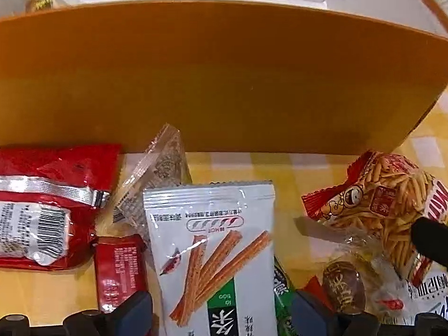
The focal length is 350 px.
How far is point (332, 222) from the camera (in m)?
0.198
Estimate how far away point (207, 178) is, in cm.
22.6
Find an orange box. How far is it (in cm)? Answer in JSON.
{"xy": [213, 22], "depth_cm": 14.1}
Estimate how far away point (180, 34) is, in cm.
14.5
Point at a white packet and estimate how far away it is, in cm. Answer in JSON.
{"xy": [215, 231], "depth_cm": 16.3}
